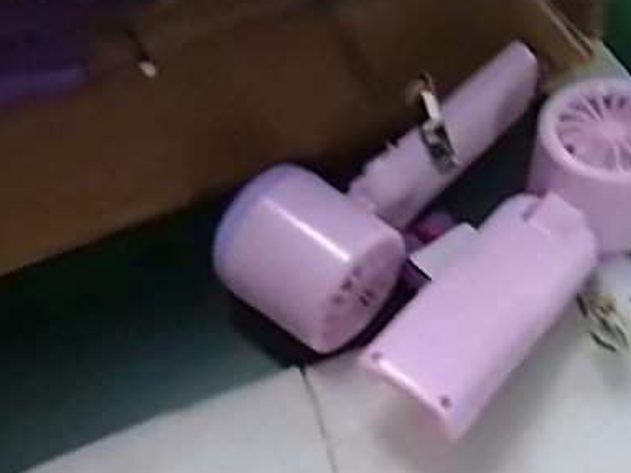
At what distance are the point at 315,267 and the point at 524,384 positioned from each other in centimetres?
8.7

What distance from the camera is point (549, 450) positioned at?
32.5cm

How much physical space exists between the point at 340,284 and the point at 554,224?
0.087 metres

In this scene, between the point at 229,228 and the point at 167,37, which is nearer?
the point at 229,228

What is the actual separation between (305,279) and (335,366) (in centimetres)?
3.8

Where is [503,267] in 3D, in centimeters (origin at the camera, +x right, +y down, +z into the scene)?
(7.0, 1.2, 34.3)

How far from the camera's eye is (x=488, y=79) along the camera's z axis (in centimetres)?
38.8

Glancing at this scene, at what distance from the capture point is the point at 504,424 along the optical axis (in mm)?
328

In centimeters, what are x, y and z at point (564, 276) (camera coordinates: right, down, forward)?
(9.2, 1.5, 33.9)

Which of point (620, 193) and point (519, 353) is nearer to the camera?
point (519, 353)

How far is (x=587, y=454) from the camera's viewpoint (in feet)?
1.063

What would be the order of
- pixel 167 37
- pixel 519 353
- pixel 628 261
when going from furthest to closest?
pixel 167 37, pixel 628 261, pixel 519 353

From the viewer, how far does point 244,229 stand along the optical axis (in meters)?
0.347

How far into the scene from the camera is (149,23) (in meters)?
0.476

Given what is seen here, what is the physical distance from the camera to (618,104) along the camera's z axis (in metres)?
0.363

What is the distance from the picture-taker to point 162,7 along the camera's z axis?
0.479 m

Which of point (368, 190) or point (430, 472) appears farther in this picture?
point (368, 190)

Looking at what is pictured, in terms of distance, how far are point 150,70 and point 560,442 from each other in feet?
0.845

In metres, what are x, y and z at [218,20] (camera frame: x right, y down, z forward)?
(-0.050, -0.111, 0.477)

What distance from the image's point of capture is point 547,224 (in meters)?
0.350

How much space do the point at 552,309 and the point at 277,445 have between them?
0.111 m

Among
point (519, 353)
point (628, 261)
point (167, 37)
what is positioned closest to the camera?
point (519, 353)

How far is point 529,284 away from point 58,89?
247mm
